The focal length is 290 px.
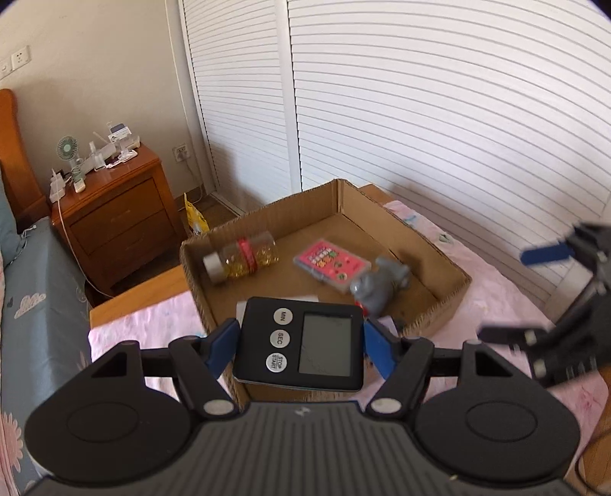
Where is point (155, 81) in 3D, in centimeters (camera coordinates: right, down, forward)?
(-69.9, -82.8, 103.4)

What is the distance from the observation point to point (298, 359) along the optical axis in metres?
0.137

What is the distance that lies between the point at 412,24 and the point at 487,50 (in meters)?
0.143

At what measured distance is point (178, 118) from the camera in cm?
122.8

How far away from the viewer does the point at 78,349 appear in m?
0.519

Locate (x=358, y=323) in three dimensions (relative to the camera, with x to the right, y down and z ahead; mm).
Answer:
(30, 36, 149)

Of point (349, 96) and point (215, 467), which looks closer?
point (215, 467)

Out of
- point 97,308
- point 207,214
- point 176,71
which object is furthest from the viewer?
point 207,214

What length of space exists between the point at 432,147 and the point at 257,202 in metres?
0.896

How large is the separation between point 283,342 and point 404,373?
3.13 inches

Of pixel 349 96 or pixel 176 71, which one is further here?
pixel 176 71

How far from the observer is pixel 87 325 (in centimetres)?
66.9

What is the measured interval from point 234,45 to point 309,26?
400 mm

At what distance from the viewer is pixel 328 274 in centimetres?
34.4

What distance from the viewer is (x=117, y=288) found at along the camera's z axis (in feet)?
3.501

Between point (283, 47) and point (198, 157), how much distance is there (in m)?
0.963

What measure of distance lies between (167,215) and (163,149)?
45.8 centimetres

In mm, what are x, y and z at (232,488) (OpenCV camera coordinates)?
(-12, 40, 36)

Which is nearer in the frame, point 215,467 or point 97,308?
point 215,467

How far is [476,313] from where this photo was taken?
0.313 m

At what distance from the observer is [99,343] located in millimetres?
315

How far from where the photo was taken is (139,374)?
0.225ft

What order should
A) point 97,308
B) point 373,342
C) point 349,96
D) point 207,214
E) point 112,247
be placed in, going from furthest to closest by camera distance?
point 207,214 → point 112,247 → point 349,96 → point 97,308 → point 373,342
